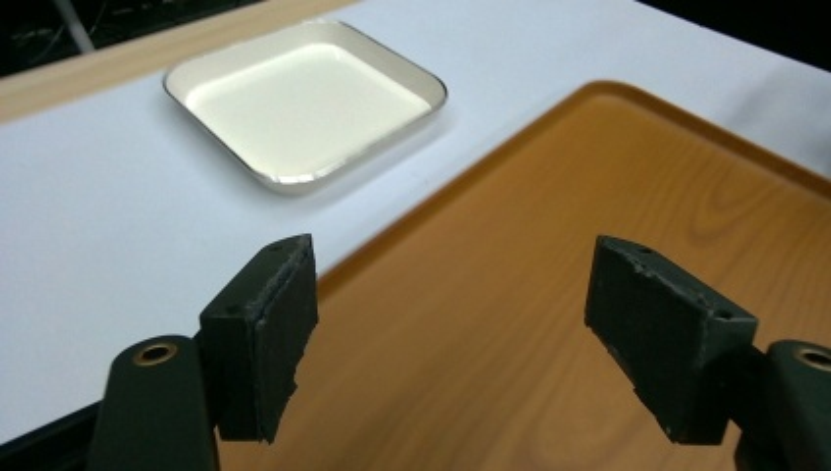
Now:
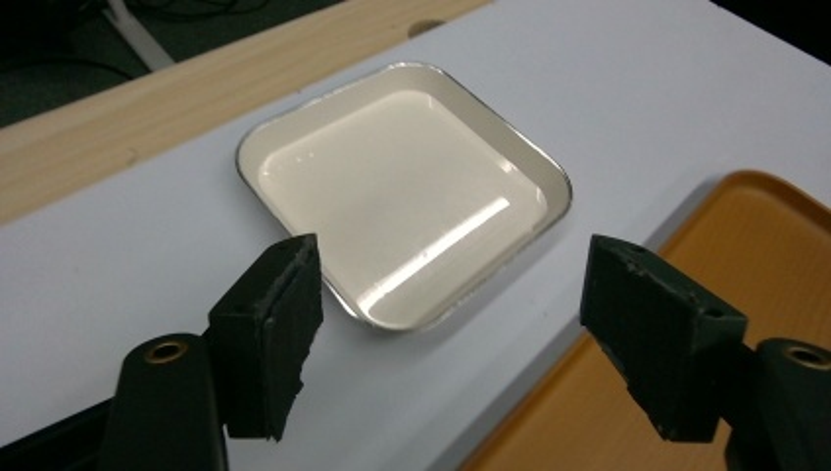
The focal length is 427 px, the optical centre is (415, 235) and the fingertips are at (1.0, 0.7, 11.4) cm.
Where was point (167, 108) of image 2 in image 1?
[114, 69]
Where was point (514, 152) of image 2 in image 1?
[403, 75]
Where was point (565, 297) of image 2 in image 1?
[443, 171]
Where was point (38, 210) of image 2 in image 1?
out of view
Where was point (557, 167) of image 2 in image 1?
[434, 78]
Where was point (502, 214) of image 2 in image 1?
[391, 116]
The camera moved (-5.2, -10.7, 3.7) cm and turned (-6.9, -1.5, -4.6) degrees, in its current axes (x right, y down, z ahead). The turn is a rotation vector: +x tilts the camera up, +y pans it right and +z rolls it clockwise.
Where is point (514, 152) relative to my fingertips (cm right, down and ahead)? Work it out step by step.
Same point in image 1: (403, 75)
Lens distortion: small
With the camera's turn undone = (403, 75) rotated by (6.9, 1.5, 4.6) degrees = (430, 13)
Shift in y = 13 − 152 = -139 px
Pixels from centre = 13 − 235 = -222 px
Depth = (focal length × move down − pixels from centre × move ahead) / shift = (427 × (-10.7) − (-222) × 3.7) / (-139) = (-4568.9 − (-821.4)) / (-139) = -3747.5 / (-139) = 27.0 cm
Right of the camera = (x − centre x) × depth / focal length = (514 − 415) × 27.0 / 427 = 6.3 cm
Down from the camera = (y − centre y) × depth / focal length = (152 − 235) × 27.0 / 427 = -5.2 cm
From the fingertips = (right, down, depth) − fingertips = (6.3, -5.2, 27.0) − (1.0, 0.7, 11.4) = (5.3, -5.9, 15.6) cm
Is that point where the fingertips would close? no
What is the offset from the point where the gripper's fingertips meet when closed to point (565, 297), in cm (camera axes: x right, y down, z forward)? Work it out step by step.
Same point in image 1: (443, 171)
Lens distortion: small
With the camera's turn undone = (443, 171) rotated by (6.9, 1.5, 4.6) degrees = (462, 120)
Shift in y = 120 − 297 = -177 px
Pixels from centre = 120 − 235 = -115 px
Depth = (focal length × move down − pixels from centre × move ahead) / shift = (427 × (-10.7) − (-115) × 3.7) / (-177) = (-4568.9 − (-425.5)) / (-177) = -4143.4 / (-177) = 23.4 cm
Right of the camera = (x − centre x) × depth / focal length = (565 − 415) × 23.4 / 427 = 8.2 cm
Down from the camera = (y − centre y) × depth / focal length = (297 − 235) × 23.4 / 427 = 3.4 cm
From the fingertips = (right, down, depth) − fingertips = (8.2, 3.4, 23.4) − (1.0, 0.7, 11.4) = (7.2, 2.7, 12.0) cm
Is that point where the fingertips would close? no
